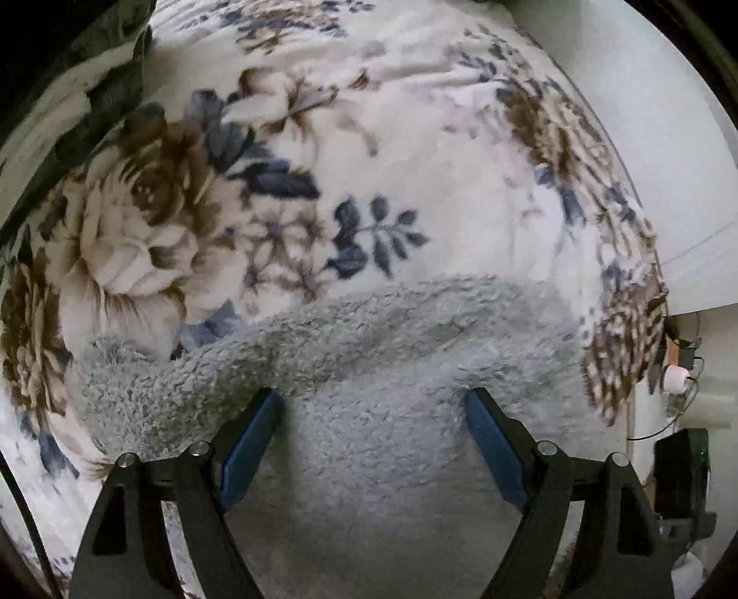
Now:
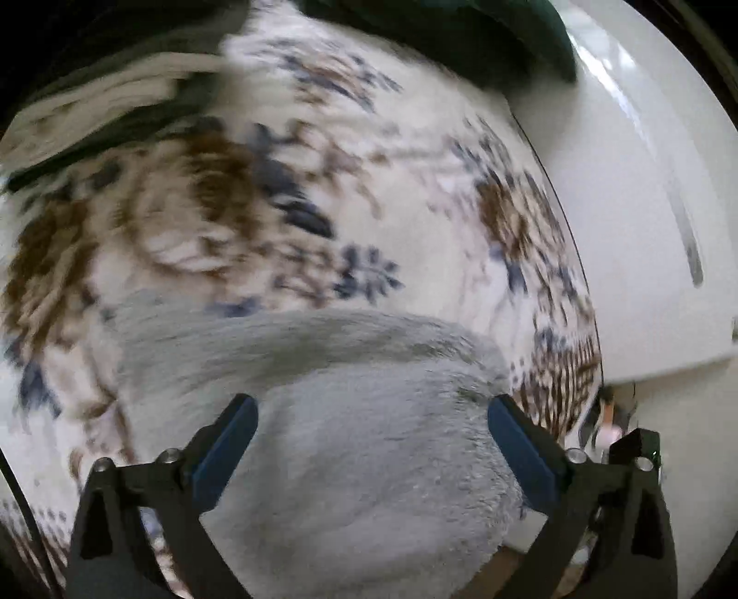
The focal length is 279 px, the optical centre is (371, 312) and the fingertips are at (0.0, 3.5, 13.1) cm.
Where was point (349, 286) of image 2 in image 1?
[351, 258]
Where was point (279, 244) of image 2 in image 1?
[244, 226]
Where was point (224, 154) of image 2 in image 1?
[159, 140]
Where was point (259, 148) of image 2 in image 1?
[205, 116]
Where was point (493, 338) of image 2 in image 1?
[558, 286]
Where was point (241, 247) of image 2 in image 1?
[197, 246]
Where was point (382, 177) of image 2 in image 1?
[372, 102]
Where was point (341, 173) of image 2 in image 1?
[313, 111]
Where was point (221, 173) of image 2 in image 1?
[157, 163]
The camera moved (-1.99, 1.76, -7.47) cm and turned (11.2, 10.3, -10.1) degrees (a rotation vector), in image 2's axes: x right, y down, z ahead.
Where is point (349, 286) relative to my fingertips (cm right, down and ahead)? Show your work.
Match in image 1: (351, 258)
Lens distortion: small
Corrected for the turn = (351, 258) rotated by (-11.2, -10.3, 10.1) degrees = (306, 305)
Disparity in x = 306 − 349 = -43 px
Pixels from centre = 306 − 371 = -65 px
Depth = (focal length × move right − pixels from centre × move ahead) / disparity = (279 × (-1.99) − (-65) × (-7.47)) / (-43) = (-555.21 − 485.55) / (-43) = -1040.76 / (-43) = 24.2 cm
Right of the camera = (x − centre x) × depth / focal length = (349 − 371) × 24.2 / 279 = -1.9 cm
Down from the camera = (y − centre y) × depth / focal length = (286 − 312) × 24.2 / 279 = -2.3 cm
From the fingertips = (right, down, depth) − fingertips = (-1.9, -2.3, 24.2) − (0.0, 3.5, 13.1) = (-1.9, -5.8, 11.1) cm
Would the fingertips close on that exact spot? no
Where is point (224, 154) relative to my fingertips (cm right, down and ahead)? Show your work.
Match in image 1: (159, 140)
Lens distortion: too large to triangulate
Estimated depth ≈ 20.9 cm
Right of the camera ≈ -14.1 cm
Down from the camera ≈ -15.1 cm
From the fingertips = (right, down, depth) − fingertips = (-14.1, -15.1, 20.9) − (0.0, 3.5, 13.1) = (-14.1, -18.6, 7.8) cm
Would the fingertips close on that exact spot? no
